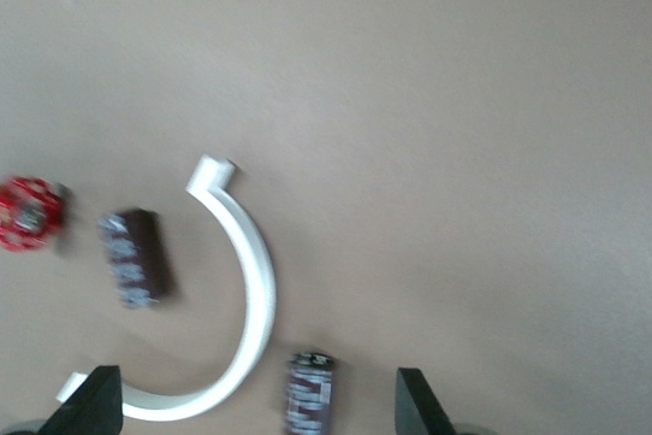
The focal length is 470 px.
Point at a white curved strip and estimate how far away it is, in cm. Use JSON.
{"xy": [250, 282], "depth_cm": 27.6}
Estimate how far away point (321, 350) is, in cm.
29.2
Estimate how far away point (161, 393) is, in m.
0.323
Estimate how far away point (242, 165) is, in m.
0.300
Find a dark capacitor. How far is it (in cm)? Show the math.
Location: (309, 398)
Edges: (286, 396), (331, 400)
Apparent size = sqrt((331 - 286)^2 + (400 - 396)^2) = 45 px
Actual size ≈ 2.7 cm
Depth = focal length * actual size / apparent size = 470 * 2.7 / 45 = 28.2 cm
